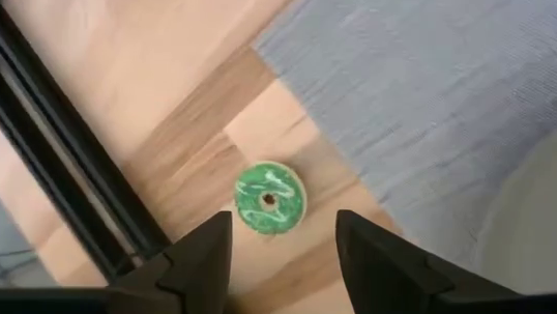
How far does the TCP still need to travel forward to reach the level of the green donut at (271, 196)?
11.5 centimetres.

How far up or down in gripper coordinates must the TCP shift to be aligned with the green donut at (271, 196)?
Down 4.2 centimetres.

